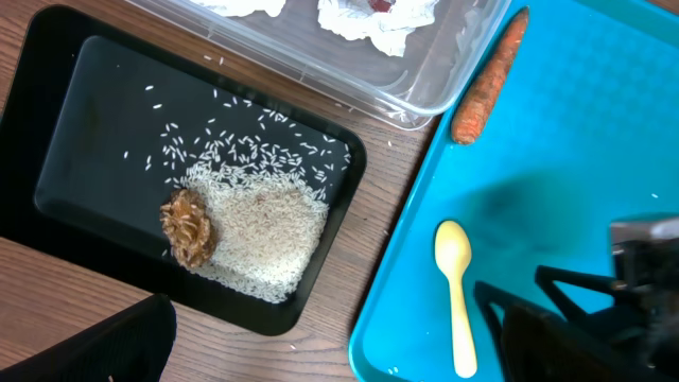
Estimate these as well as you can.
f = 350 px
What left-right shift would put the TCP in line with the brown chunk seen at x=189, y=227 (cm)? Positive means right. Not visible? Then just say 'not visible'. -12.8
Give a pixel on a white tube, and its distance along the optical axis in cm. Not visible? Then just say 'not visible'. not visible
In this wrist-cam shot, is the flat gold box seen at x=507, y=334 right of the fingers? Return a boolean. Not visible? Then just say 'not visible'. not visible
